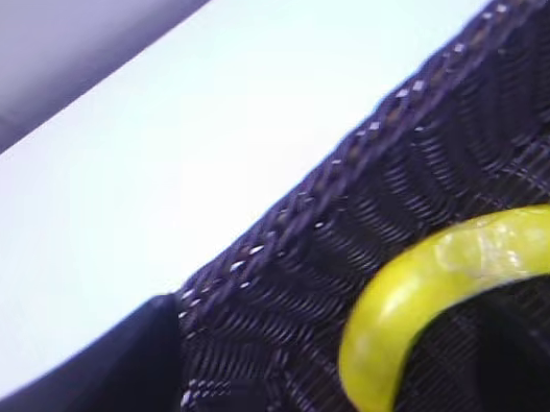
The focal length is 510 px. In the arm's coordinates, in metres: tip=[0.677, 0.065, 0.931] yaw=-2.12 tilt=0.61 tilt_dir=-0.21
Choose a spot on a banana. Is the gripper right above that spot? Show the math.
Banana: at (412, 294)
Going straight down, the gripper lands at: (382, 321)
Gap right in the picture ≈ 0.015 m
Gap up in the picture ≈ 0.012 m
Picture right, in the arm's axes = (cos(yaw), sin(yaw)) = (cos(-2.12), sin(-2.12)) = (-0.522, -0.853)
Picture up, in the arm's axes = (-sin(yaw), cos(yaw)) = (0.853, -0.522)
Move = gap right × picture right + gap up × picture up = 0.015 × (-0.522, -0.853) + 0.012 × (0.853, -0.522) = (0.002, -0.019) m
Goal = tip + move = (0.677, 0.065) + (0.002, -0.019) = (0.679, 0.046) m
Distance to move = √(0.002² + (-0.019)²) = 0.019 m
Lined up (within 0.02 m)? 0.019 < 0.02, so yes
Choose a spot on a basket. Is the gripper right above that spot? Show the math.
Basket: at (526, 113)
Going straight down, the gripper lands at: (382, 321)
Gap right in the picture ≈ 0.073 m
Gap up in the picture ≈ 0.105 m
Picture right, in the arm's axes = (cos(yaw), sin(yaw)) = (cos(-2.12), sin(-2.12)) = (-0.522, -0.853)
Picture up, in the arm's axes = (-sin(yaw), cos(yaw)) = (0.853, -0.522)
Move = gap right × picture right + gap up × picture up = 0.073 × (-0.522, -0.853) + 0.105 × (0.853, -0.522) = (0.051, -0.117) m
Goal = tip + move = (0.677, 0.065) + (0.051, -0.117) = (0.728, -0.052) m
Distance to move = √(0.051² + (-0.117)²) = 0.128 m
Lined up (within 0.02 m)? 0.128 ≥ 0.02, so no
